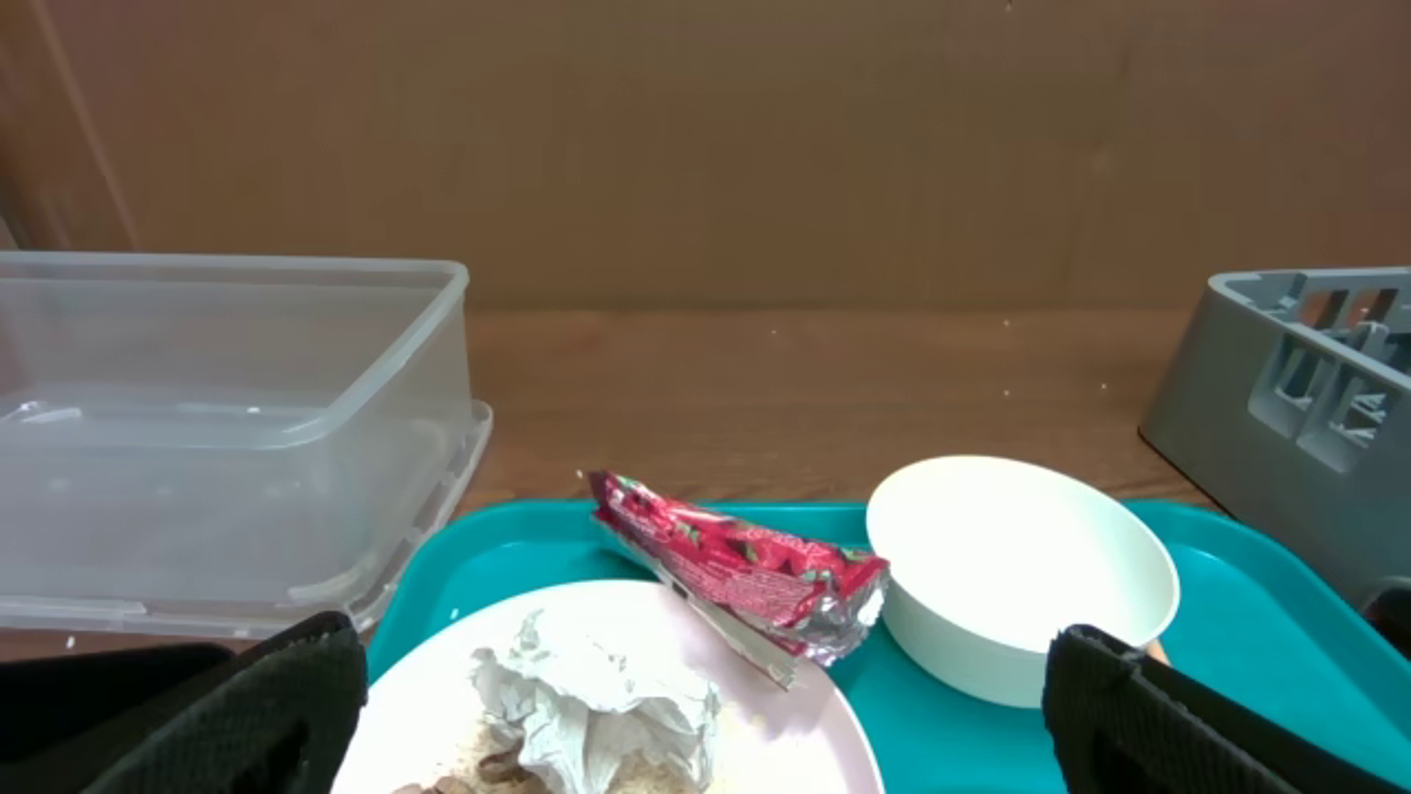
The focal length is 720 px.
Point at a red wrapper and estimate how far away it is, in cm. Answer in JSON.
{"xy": [801, 587], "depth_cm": 25.7}
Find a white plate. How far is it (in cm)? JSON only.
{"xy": [796, 748], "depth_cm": 25.2}
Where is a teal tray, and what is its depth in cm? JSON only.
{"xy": [1266, 638], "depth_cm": 30.5}
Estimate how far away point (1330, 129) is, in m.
0.560
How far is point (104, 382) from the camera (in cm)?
46.0
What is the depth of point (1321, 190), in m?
0.584
